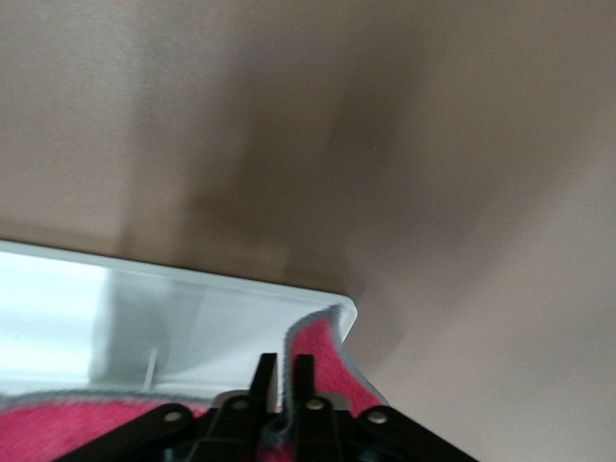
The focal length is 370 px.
Estimate depth: point (19,372). A rough figure will do.
Answer:
~9 inches
Given 11 inches, is point (135,152) nearer the camera than that? (Y/N)
Answer:
Y
In this picture, how far from the camera is point (96,51)? A rough figure will do.
Answer:
~6 inches
Give the depth of point (244,414) relative to the camera. A rough figure will do.
Answer:
~4 inches
Can you tell if point (72,25) is more than 2.3 inches away from the camera? (Y/N)
Answer:
Y
What is the depth value of point (254,20)? A rough figure will do.
Answer:
~6 inches
Point (170,342) is how far from the camera? A rough figure will do.
Answer:
~9 inches
